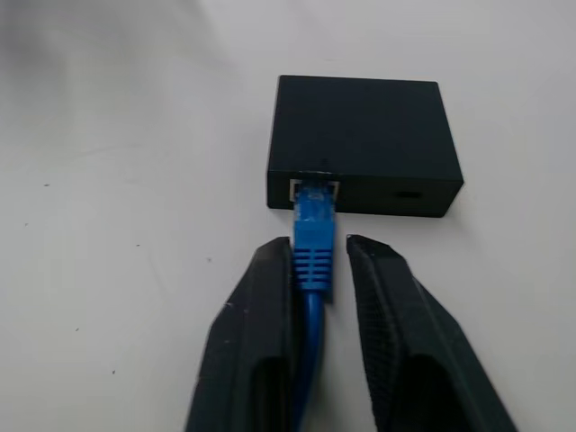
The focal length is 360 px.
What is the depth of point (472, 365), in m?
0.06
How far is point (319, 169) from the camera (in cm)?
10.1
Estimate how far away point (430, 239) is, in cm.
11.2
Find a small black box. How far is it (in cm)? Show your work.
Pixel: (374, 137)
Endpoints: (271, 141), (455, 150)
Apparent size = sqrt((455 - 271)^2 + (150 - 141)^2) = 184 px
Real size: about 5.5 cm
Distance from the camera = focal length * real size / apparent size = 360 * 5.5 / 184 = 10.8 cm
